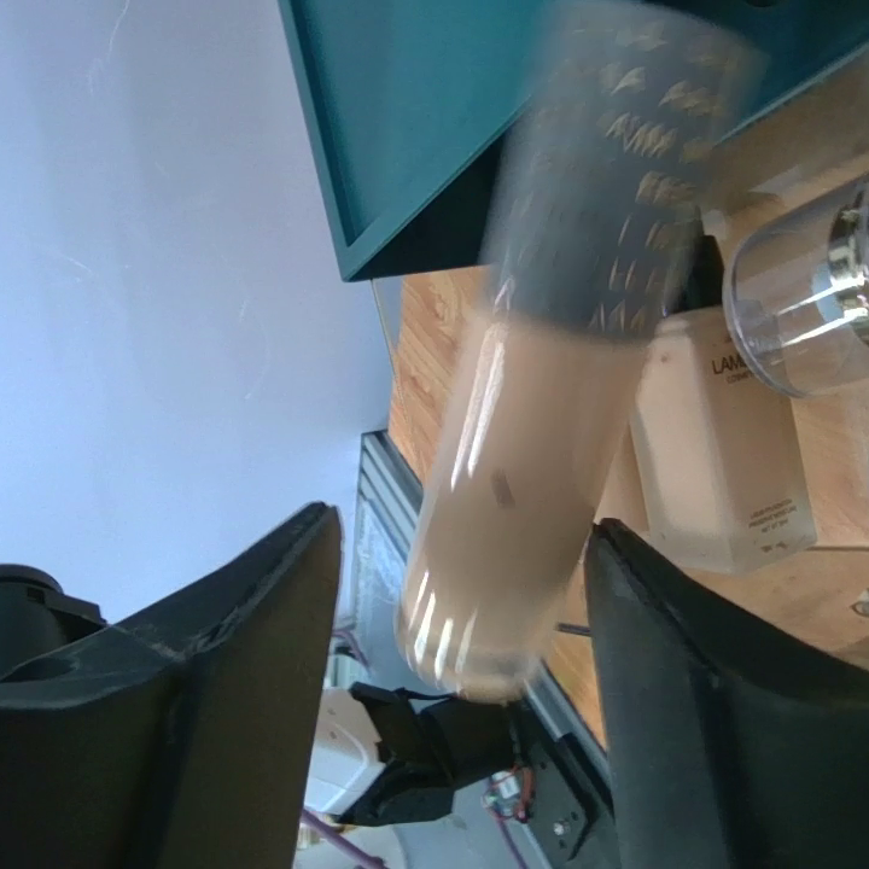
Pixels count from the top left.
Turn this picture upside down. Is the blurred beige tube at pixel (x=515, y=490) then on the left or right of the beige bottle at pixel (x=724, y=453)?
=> right
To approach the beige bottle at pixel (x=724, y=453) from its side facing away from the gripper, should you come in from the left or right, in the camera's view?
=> right
